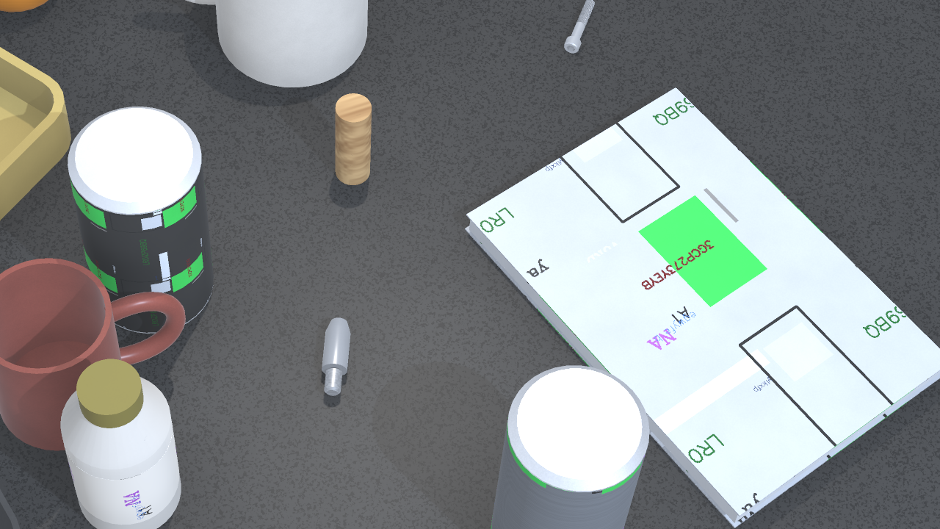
Looking at this photo, what's the depth of pixel (x=622, y=375)?
=> The depth is 40.4 in.
For this image, determine the depth of the bolt at (x=579, y=29).
=> Estimated at 45.9 in.
Find the depth of pixel (x=652, y=438).
=> Its depth is about 40.3 in.
distance from camera to pixel (x=155, y=412)?
=> Somewhere near 36.2 in.
What depth would a depth sensor at the camera report for the bottle at (x=121, y=448)?
=> The depth is 35.8 in.
Looking at this photo, would you say pixel (x=619, y=420) is nearer to the camera than pixel (x=645, y=203)?
=> yes
